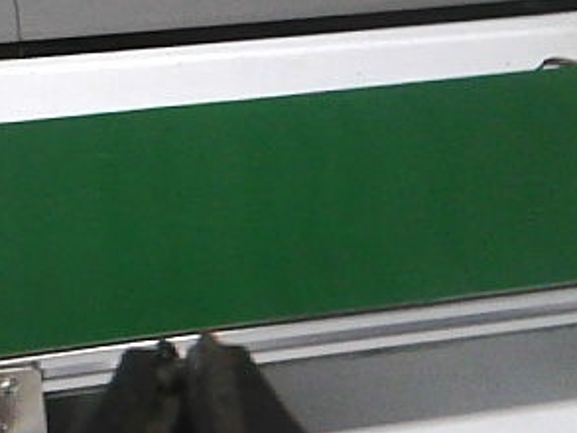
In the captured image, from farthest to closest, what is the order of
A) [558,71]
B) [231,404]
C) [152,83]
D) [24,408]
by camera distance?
[152,83], [558,71], [24,408], [231,404]

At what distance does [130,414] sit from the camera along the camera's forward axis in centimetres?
9.7

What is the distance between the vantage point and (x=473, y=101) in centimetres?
48.7

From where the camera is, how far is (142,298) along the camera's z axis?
1.213 ft

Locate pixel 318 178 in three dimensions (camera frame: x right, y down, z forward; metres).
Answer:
(0.013, -0.017, 0.433)

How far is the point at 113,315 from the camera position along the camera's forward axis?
0.362 meters

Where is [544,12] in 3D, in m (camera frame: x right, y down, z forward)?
(0.182, -0.147, 0.718)

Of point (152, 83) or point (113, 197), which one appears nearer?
point (113, 197)

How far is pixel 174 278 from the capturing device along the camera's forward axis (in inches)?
14.93

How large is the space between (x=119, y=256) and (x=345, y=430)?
0.122 m

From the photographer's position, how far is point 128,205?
411 mm

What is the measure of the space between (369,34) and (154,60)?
0.494 ft

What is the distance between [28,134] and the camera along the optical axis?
445mm

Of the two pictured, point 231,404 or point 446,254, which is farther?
point 446,254

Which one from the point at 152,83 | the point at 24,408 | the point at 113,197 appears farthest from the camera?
the point at 152,83

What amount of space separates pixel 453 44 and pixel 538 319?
1.028 ft

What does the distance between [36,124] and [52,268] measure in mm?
100

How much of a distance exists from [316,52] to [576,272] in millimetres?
302

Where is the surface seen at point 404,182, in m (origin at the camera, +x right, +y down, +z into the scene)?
(0.051, -0.015, 0.434)

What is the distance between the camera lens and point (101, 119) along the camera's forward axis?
0.458m

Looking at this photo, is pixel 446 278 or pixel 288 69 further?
pixel 288 69

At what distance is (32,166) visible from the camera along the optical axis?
42.7 centimetres

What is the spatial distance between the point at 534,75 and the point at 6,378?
309mm
